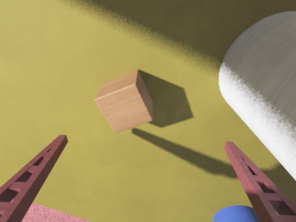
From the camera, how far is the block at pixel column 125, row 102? approx. 10.1 centimeters
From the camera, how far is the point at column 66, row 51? approx. 11.2 centimeters
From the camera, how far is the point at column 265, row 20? approx. 9.9 centimeters
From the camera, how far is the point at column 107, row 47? approx. 11.0 centimeters
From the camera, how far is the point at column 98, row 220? approx. 22.2 centimeters
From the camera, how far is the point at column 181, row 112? approx. 13.8 centimeters
